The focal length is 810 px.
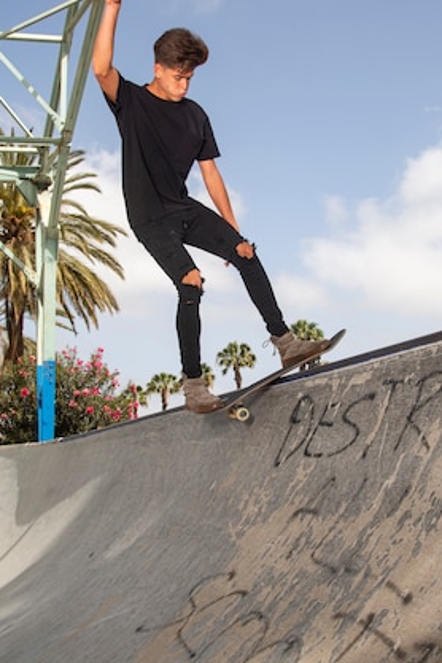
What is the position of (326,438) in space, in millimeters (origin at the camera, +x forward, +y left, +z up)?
(2801, -364, -367)

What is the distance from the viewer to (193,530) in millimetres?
3338

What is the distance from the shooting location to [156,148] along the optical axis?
371 centimetres

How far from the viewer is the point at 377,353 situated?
2.92 m

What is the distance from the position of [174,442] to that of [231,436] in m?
0.62

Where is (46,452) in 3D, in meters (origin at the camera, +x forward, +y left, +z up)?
(6.38, 1.37, -0.95)

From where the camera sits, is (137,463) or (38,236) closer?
(137,463)

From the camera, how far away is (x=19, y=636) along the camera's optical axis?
370 centimetres

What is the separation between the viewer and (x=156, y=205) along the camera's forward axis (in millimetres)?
3679

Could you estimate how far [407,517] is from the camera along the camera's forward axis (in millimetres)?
2163

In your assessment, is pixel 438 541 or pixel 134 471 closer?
pixel 438 541

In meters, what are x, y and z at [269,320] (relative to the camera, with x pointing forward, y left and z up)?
(3.77, -0.22, 0.05)

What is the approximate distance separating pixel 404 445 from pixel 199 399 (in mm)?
1408

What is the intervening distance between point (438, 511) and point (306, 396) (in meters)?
1.08

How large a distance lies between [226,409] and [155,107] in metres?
1.42

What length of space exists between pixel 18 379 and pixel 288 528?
15.5 meters

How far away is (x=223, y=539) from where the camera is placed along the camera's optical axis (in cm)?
302

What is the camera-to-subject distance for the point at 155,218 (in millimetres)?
3684

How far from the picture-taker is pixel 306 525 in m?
2.60

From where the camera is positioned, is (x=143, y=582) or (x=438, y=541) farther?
(x=143, y=582)

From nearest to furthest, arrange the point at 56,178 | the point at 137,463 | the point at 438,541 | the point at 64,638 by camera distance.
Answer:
1. the point at 438,541
2. the point at 64,638
3. the point at 137,463
4. the point at 56,178

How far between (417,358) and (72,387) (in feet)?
49.4

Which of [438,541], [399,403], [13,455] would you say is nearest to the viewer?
[438,541]
